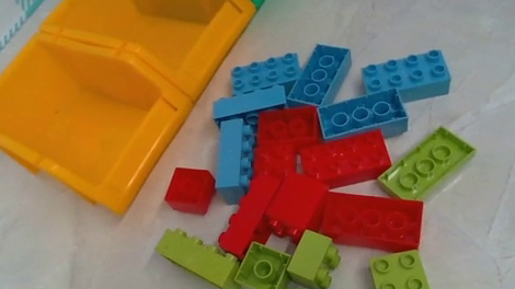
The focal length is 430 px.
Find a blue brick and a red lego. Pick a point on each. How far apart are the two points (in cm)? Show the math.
Blue brick: pixel (420, 77), depth: about 33.3 cm
Red lego: pixel (378, 222), depth: about 29.2 cm
Offset across the image: about 12.0 cm
Depth offset = 33.3 - 29.2 = 4.1 cm
Total distance = sqrt(offset across the image^2 + depth offset^2) = sqrt(12.0^2 + 4.1^2) = 12.7 cm
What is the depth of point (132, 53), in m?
0.368
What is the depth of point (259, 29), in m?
0.446
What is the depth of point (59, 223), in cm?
40.5
